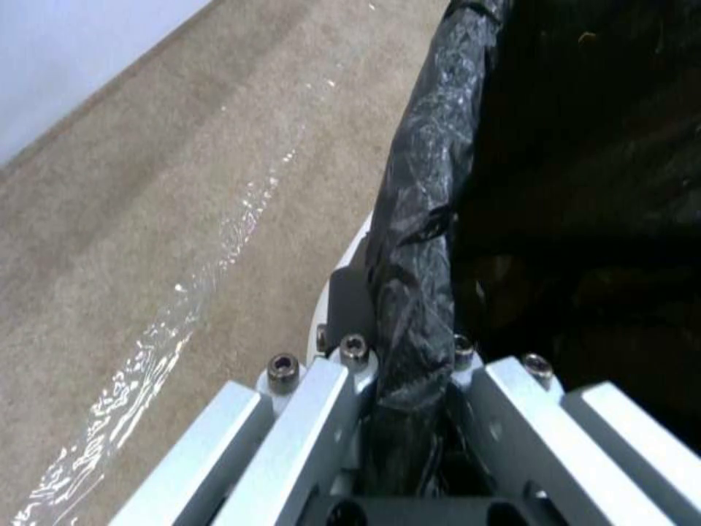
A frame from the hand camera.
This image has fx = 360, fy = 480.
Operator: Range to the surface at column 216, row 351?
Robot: 42.9 centimetres
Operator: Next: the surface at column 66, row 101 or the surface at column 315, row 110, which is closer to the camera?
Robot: the surface at column 66, row 101
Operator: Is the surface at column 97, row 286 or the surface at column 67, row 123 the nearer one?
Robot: the surface at column 97, row 286
